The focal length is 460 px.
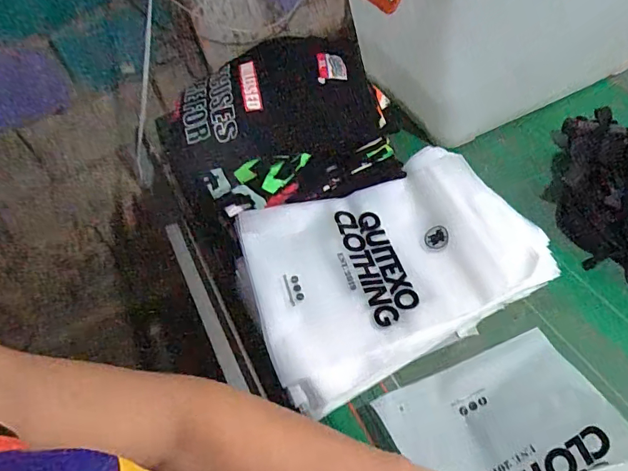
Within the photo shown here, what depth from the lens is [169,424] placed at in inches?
14.55

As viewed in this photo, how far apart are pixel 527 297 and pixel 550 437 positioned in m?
0.196

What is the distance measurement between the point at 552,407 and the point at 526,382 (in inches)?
1.58

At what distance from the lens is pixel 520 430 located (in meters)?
0.502

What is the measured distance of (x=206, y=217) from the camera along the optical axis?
2.262 ft

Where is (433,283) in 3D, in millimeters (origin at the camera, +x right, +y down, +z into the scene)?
(166, 67, 619)

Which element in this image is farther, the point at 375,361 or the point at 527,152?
the point at 527,152

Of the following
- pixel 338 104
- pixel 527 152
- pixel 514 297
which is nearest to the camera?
pixel 514 297

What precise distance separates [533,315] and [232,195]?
0.456m

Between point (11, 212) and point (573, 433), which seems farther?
point (11, 212)

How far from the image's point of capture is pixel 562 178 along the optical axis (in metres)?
0.719

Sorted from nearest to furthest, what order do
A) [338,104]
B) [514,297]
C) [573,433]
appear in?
1. [573,433]
2. [514,297]
3. [338,104]

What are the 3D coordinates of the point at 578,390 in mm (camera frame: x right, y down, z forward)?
(311, 183, 504)

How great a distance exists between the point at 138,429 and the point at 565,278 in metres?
0.576

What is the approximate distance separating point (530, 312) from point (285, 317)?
339 mm

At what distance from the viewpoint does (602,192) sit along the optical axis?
67.5 centimetres

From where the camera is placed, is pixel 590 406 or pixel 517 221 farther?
pixel 517 221

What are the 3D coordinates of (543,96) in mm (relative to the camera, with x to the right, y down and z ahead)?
(595, -361, 1117)

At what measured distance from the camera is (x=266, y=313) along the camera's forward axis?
0.628m

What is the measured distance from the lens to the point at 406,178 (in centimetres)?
72.6

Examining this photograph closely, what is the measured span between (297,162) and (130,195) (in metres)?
0.236

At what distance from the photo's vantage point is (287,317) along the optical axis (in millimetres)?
624

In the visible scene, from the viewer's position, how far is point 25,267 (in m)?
0.695
